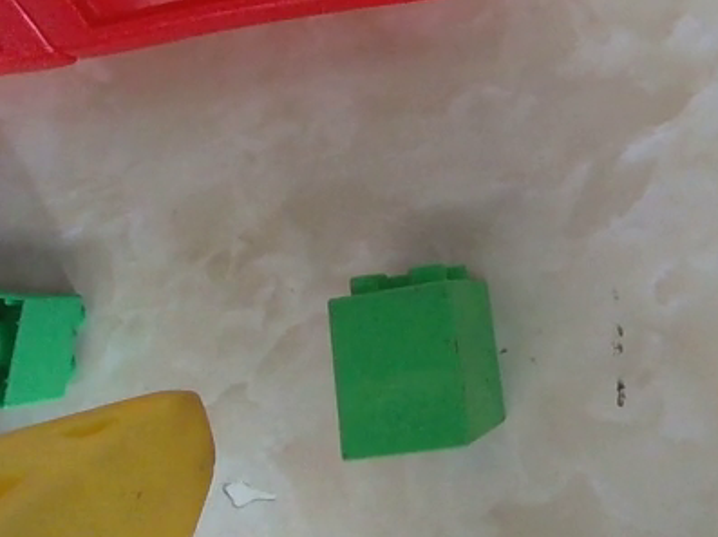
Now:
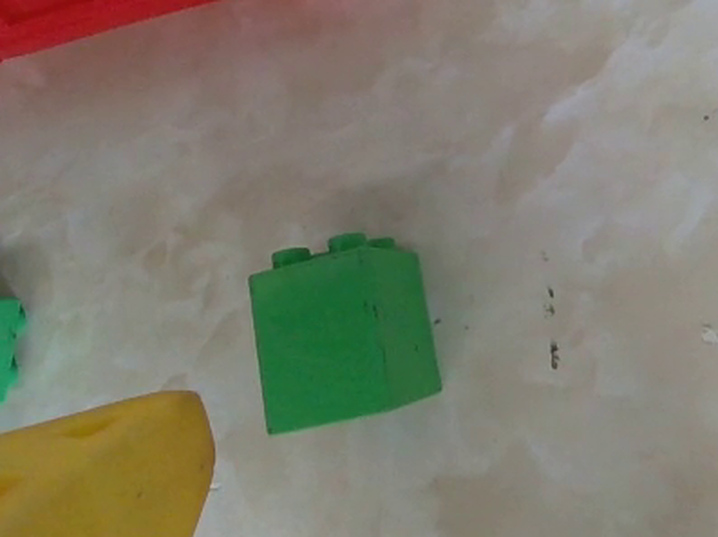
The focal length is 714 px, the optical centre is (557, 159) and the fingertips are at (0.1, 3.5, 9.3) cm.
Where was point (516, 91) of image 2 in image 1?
[594, 126]
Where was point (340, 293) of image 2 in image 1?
[421, 326]
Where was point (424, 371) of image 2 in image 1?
[491, 403]
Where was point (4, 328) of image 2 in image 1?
[66, 324]
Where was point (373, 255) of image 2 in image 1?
[454, 289]
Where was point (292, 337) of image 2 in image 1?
[370, 364]
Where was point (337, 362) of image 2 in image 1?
[416, 394]
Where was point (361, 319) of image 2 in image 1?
[441, 353]
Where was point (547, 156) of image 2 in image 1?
[622, 194]
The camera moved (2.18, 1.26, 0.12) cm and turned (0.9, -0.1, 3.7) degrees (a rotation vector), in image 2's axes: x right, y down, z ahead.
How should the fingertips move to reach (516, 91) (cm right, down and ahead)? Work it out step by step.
Match in image 1: (594, 126)
Lens distortion: small
Without the rotation = (594, 126) rotated by (-0.9, 0.1, -3.7) degrees = (593, 135)
Shift in x = 593 - 516 = 77 px
Pixels from centre = 593 - 557 = 36 px
Depth = (focal length * move right - pixels from centre * move ahead) / shift = (714 * 2.18 - 36 * 0.12) / 77 = (1556.52 - 4.32) / 77 = 1552.2 / 77 = 20.2 cm
Right of the camera = (x - centre x) * depth / focal length = (516 - 557) * 20.2 / 714 = -1.2 cm
Down from the camera = (y - centre y) * depth / focal length = (91 - 159) * 20.2 / 714 = -1.9 cm
Offset = (right, down, depth) - fingertips = (-1.2, -1.9, 20.2) - (0.1, 3.5, 9.3) = (-1.3, -5.4, 10.9) cm
If I closed now, would that point be between the fingertips? no
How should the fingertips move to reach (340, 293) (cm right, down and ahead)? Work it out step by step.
Match in image 1: (421, 326)
Lens distortion: small
Without the rotation = (421, 326) rotated by (-0.9, 0.1, -3.7) degrees = (433, 346)
Shift in x = 433 - 340 = 93 px
Pixels from centre = 433 - 557 = -124 px
Depth = (focal length * move right - pixels from centre * move ahead) / shift = (714 * 2.18 - (-124) * 0.12) / 93 = (1556.52 - (-14.88)) / 93 = 1571.4 / 93 = 16.9 cm
Right of the camera = (x - centre x) * depth / focal length = (340 - 557) * 16.9 / 714 = -5.1 cm
Down from the camera = (y - centre y) * depth / focal length = (293 - 159) * 16.9 / 714 = 3.2 cm
Offset = (right, down, depth) - fingertips = (-5.1, 3.2, 16.9) - (0.1, 3.5, 9.3) = (-5.2, -0.3, 7.6) cm
If I closed now, would that point be between the fingertips? no
